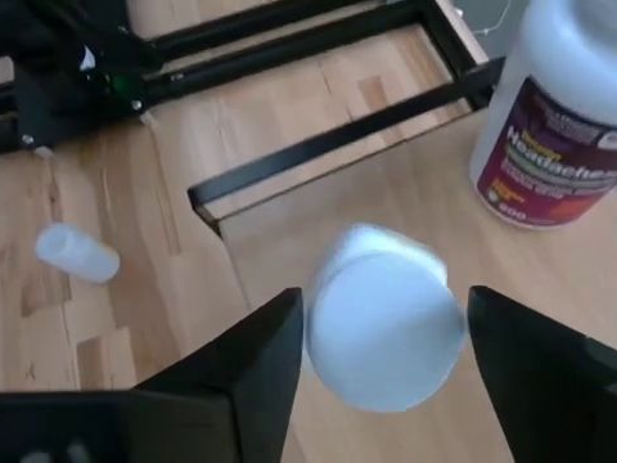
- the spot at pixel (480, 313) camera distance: 9 centimeters
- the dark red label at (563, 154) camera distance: 13 centimeters
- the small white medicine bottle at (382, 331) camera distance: 10 centimeters
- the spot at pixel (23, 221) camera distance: 41 centimeters
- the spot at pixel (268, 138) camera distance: 41 centimeters
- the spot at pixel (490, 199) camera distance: 18 centimeters
